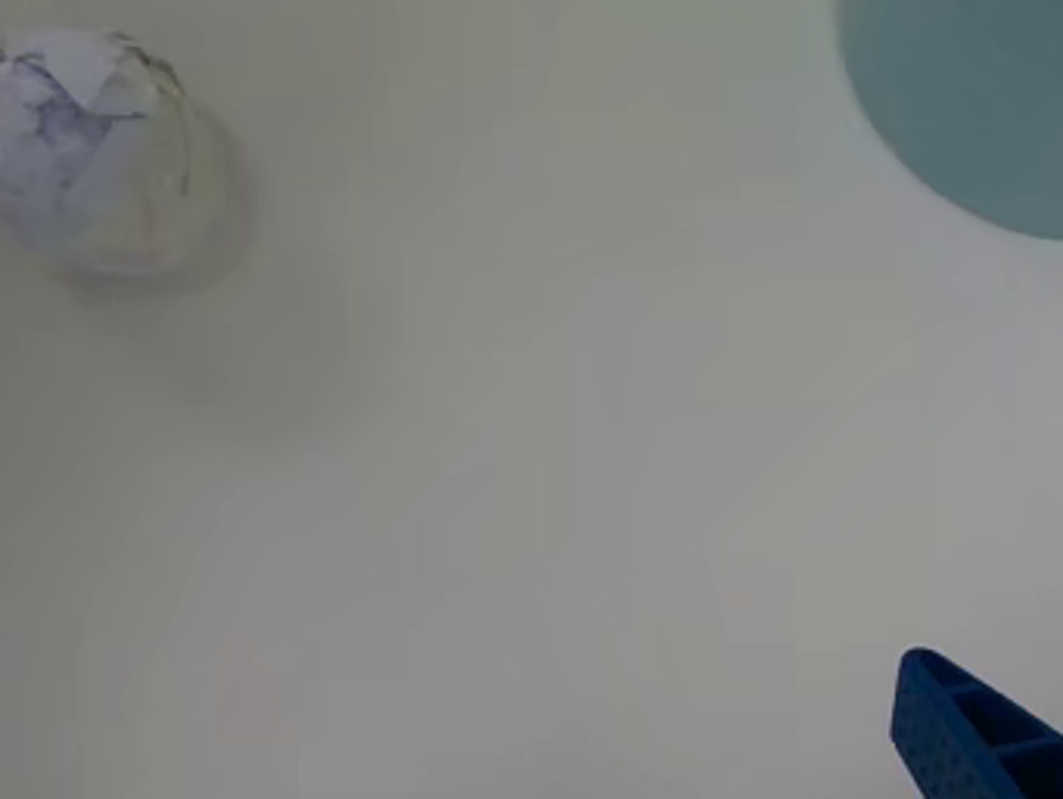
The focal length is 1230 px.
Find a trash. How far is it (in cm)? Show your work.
Location: (79, 150)
Edges: (10, 39), (187, 267)
Span in the image = √((187 - 10)² + (267 - 39)²) = 289 px
Real span ≈ 8.5 cm
Depth = focal length × real span / span in the image = 1230 × 8.5 / 289 = 36.2 cm
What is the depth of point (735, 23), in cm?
44.4
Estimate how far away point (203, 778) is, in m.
0.35
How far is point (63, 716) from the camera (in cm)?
35.6
